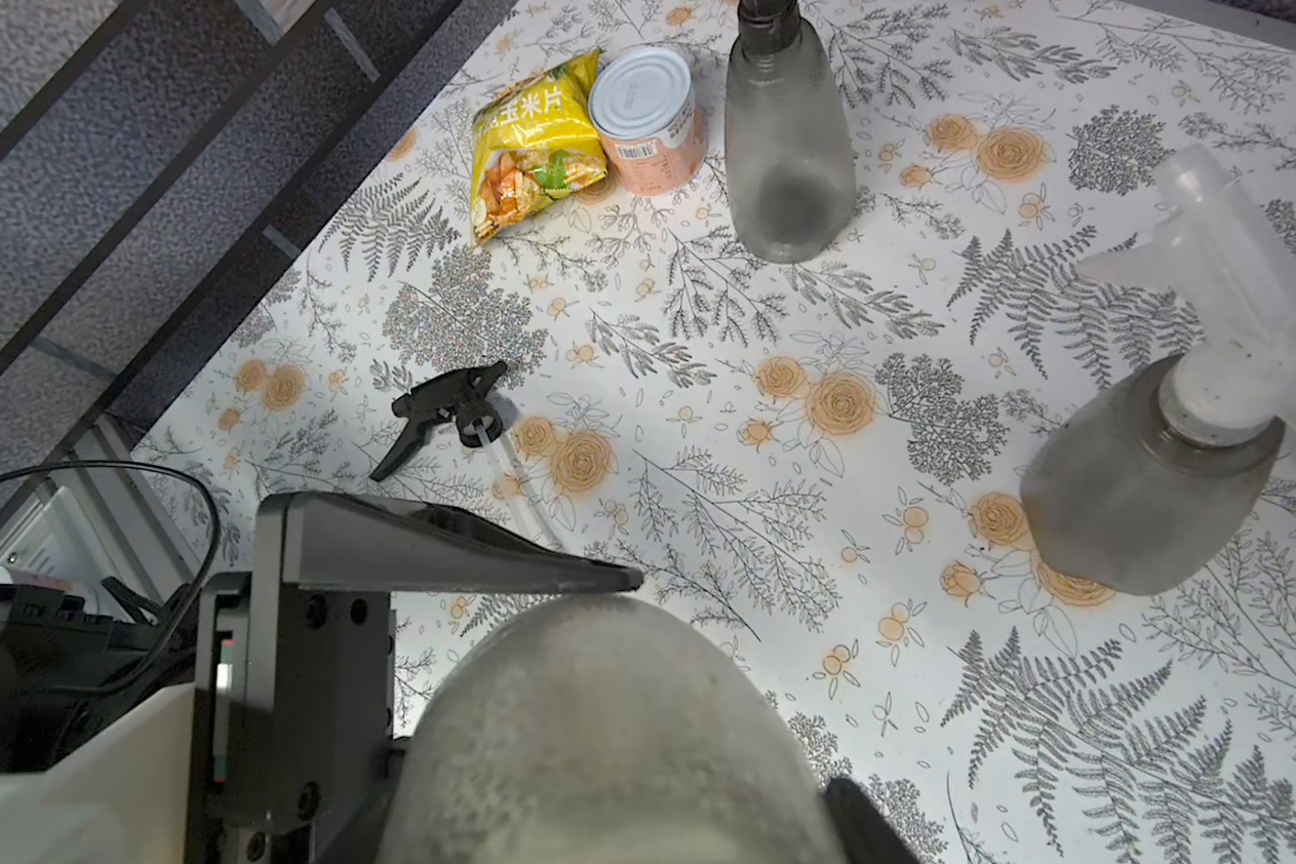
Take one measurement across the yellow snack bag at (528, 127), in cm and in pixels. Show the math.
Physical span: about 9.7 cm
Edge pixels: (508, 89), (564, 196)
Span in the image = sqrt((564 - 508)^2 + (196 - 89)^2) = 121 px
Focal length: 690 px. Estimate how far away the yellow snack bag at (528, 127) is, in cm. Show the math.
Distance from the camera = focal length * physical span / span in the image = 690 * 9.7 / 121 = 55.3 cm
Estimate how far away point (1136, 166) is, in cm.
42.3
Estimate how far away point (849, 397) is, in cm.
42.9
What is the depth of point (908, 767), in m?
0.353
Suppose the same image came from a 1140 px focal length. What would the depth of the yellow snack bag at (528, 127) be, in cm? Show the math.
Distance from the camera = focal length * physical span / span in the image = 1140 * 9.7 / 121 = 91.4 cm
